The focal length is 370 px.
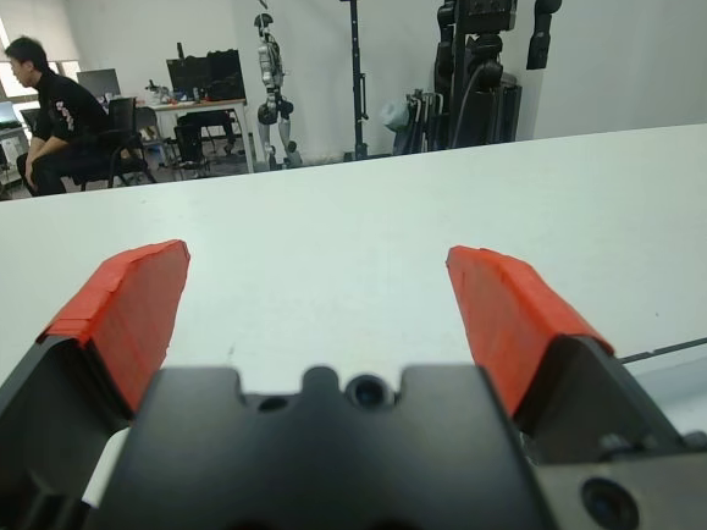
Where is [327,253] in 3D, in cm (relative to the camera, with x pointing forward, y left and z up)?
(34.3, 2.4, 1.1)

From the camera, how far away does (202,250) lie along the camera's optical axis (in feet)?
1.180

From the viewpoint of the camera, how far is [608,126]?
2180mm

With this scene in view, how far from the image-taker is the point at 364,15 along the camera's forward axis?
8.869 ft

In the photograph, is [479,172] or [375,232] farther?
[479,172]

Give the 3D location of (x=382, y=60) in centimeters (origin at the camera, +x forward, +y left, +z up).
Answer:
(283.2, -21.0, 150.7)

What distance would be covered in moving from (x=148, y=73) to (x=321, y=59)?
216.4cm

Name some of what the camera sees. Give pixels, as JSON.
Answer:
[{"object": "person", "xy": [55, 108]}]

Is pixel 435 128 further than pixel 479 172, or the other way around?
pixel 435 128

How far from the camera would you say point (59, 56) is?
3614mm

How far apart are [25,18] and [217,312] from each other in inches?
191.55

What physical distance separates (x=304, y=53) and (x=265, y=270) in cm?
290.8

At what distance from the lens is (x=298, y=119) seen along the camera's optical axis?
2.957 m

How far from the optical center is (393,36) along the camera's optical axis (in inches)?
108.77

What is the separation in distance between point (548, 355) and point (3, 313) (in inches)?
14.83

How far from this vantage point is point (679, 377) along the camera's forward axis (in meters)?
0.193

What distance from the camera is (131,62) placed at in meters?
3.717

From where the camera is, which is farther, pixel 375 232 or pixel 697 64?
pixel 697 64
